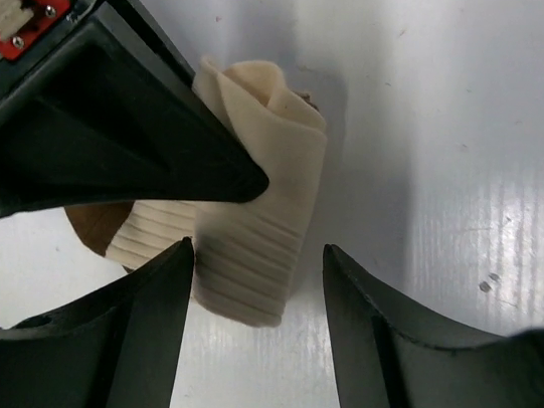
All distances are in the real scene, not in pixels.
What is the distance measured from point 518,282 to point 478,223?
0.027 meters

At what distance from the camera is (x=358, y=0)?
0.159 meters

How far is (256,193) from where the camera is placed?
0.463 feet

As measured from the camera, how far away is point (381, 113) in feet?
0.523

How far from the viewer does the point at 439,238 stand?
15.6 centimetres

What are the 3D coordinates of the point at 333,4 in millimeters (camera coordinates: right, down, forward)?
(26, -83, 163)

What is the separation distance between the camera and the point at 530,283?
14.6cm

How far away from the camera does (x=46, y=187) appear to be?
0.120m

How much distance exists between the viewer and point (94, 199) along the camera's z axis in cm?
12.5

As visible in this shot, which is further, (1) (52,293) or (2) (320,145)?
(1) (52,293)

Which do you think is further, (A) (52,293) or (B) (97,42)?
(A) (52,293)

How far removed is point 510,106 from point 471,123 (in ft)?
0.047

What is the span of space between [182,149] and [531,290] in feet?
0.450

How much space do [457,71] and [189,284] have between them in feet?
0.421

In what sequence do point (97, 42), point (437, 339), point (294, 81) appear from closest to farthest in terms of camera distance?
1. point (437, 339)
2. point (97, 42)
3. point (294, 81)

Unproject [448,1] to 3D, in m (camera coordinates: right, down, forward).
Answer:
(0.067, -0.077, 0.148)

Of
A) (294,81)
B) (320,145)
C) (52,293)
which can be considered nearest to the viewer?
(320,145)

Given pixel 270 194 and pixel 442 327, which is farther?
pixel 270 194

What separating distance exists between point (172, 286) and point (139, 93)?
5.6cm

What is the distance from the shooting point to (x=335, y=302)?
0.121 metres

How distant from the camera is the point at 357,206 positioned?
16.6cm

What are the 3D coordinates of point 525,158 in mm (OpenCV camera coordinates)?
(94, -17, 144)

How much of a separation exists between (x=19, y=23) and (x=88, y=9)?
0.048 ft
